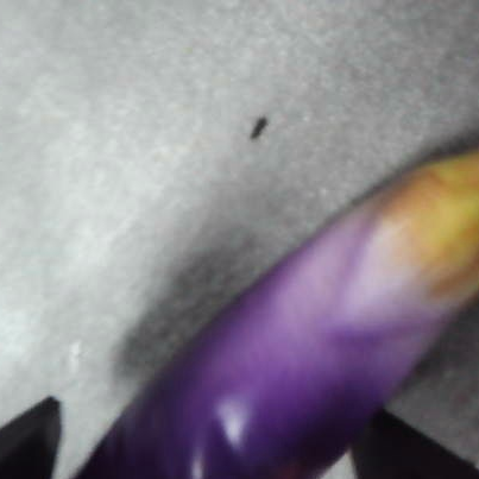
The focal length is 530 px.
Operator: Depth estimate for the eggplant at [289, 392], please. Measure in centimeters. Format: JSON
Robot: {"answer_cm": 8.5}
Operator: up or down in the picture so the gripper points at the eggplant at [289, 392]
Format: JSON
Robot: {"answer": "up"}
Operator: Side offset from my fingertips to the eggplant at [289, 392]? Measure in centimeters. Format: JSON Use signs: + is right.
Robot: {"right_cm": 1.3}
